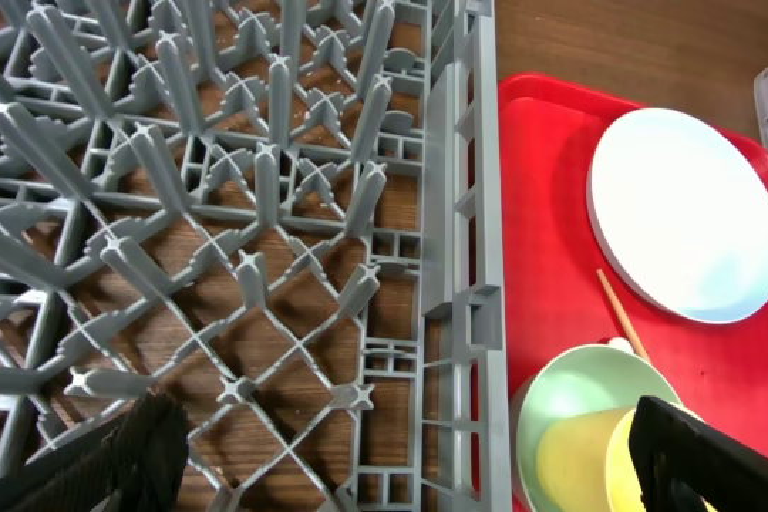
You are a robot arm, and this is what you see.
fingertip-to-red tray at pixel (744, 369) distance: 14.8 inches
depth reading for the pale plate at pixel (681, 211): 15.1 inches
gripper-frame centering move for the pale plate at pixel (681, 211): right by 9.0 inches; down by 2.4 inches
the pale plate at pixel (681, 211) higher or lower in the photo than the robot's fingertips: higher
